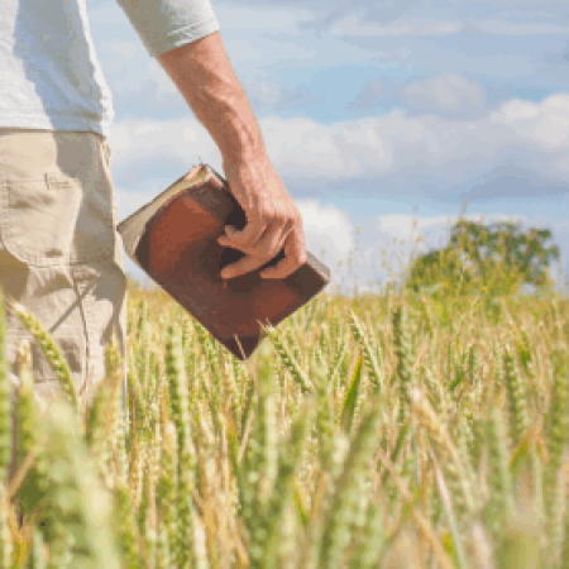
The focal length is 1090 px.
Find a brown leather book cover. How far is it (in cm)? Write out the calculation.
Pixel: (201, 261)
Opposite edges: (151, 202), (280, 321)
Size in the image = √((280 - 151)² + (321 - 202)²) = 176 px
True size ≈ 21.0 cm
Distance from the camera = focal length · true size / size in the image = 1090 · 21.0 / 176 = 130.1 cm
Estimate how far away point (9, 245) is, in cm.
123.8
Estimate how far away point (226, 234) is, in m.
1.266
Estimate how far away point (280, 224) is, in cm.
124.8
